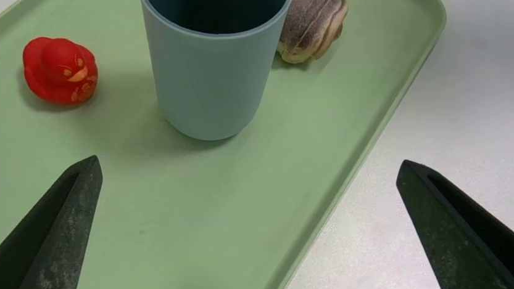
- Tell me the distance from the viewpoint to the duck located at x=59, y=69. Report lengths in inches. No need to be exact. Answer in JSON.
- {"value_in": 9}
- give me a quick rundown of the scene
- A light green tray sits on a whitish surface, holding a blue-grey cup, a small red figure that looks like a duck, and a ridged brown-and-cream object partly cut off at the top. Two dark gripper fingers reach in from the left and right edges, with nothing between their tips but the tray and the surface beside it.
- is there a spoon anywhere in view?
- No, there's no spoon in view.
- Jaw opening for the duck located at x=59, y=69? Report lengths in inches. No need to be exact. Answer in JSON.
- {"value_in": 2}
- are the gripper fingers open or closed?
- The gripper fingers are open, spread wide apart.
